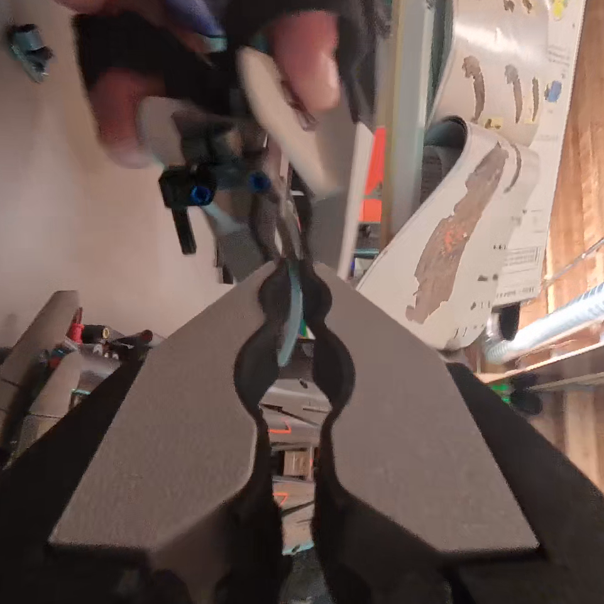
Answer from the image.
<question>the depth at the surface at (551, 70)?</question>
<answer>605 millimetres</answer>
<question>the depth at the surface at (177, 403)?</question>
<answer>84 millimetres</answer>
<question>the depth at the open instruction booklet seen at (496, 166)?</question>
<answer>491 millimetres</answer>
